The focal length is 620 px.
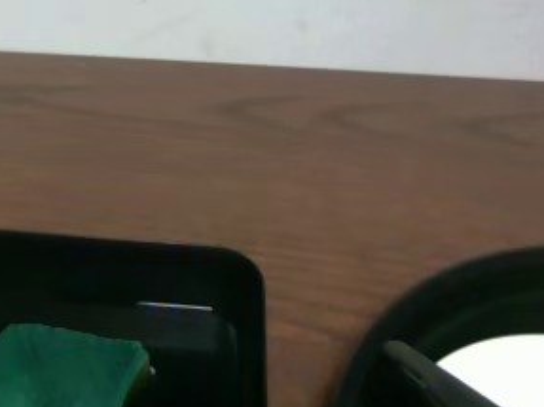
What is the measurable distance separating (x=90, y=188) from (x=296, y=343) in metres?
0.18

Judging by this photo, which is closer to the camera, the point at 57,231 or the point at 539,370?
the point at 539,370

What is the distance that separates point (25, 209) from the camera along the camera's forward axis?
38.6 cm

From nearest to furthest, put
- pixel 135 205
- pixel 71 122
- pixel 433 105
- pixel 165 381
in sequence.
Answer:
pixel 165 381 → pixel 135 205 → pixel 71 122 → pixel 433 105

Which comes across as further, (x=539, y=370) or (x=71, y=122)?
(x=71, y=122)

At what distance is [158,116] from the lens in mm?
503

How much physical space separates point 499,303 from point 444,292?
32 millimetres

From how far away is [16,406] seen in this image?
0.24 m

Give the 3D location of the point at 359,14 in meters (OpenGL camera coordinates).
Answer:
(0.077, 0.173, -0.575)

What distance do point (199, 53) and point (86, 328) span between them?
1.163 feet

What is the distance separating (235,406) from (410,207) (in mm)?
202

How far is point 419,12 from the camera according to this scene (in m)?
0.58

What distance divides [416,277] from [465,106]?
240mm

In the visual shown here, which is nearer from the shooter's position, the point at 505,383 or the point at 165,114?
the point at 505,383

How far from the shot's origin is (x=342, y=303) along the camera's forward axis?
0.35m

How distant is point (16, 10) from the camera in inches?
22.12

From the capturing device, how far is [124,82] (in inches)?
21.77

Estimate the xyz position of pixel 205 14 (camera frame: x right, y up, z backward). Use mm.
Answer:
(-62, 179, -569)

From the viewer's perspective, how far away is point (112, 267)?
1.023 feet

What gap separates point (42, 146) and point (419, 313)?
0.949ft

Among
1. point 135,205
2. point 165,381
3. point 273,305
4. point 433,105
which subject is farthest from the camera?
point 433,105

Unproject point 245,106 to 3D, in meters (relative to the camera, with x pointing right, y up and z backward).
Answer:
(-0.024, 0.083, -0.528)

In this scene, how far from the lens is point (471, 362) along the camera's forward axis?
297 millimetres
